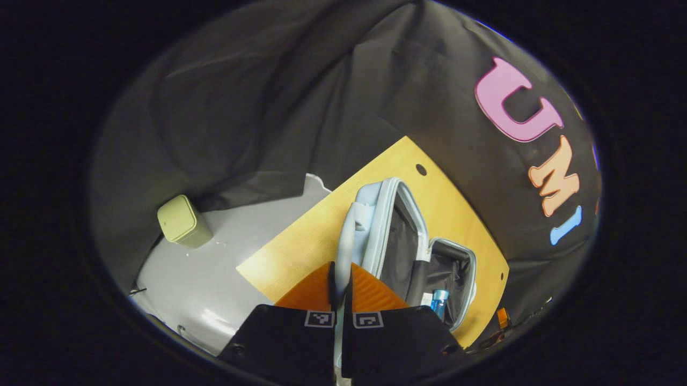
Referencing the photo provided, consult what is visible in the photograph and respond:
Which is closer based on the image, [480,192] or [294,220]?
[480,192]

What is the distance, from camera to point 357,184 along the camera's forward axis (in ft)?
1.371

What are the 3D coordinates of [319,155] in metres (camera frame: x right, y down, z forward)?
(-0.143, -0.278, 0.995)

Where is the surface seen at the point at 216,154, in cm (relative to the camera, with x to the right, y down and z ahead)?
(-44.0, -16.3, 45.9)

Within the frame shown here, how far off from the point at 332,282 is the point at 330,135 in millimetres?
860

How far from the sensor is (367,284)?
0.104m

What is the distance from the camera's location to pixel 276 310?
6.4 centimetres

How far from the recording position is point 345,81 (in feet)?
1.813

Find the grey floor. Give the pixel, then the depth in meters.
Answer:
(225, 268), 0.695 meters

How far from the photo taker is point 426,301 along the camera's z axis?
0.316m

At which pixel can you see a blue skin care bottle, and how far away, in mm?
(438, 299), 319 mm

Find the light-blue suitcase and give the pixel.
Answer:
(375, 236)

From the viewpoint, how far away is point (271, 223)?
95.2 centimetres

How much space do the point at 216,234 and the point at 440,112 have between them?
1.268 m

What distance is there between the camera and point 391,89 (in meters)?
0.537

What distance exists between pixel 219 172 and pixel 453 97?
0.946 metres

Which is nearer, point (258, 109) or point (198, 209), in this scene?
point (258, 109)

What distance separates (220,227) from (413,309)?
3.453ft

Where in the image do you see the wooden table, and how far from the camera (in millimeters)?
(300, 241), 292 millimeters

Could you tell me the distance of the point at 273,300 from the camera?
21.5 centimetres

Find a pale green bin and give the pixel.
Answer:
[180, 221]

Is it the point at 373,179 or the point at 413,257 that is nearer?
the point at 413,257
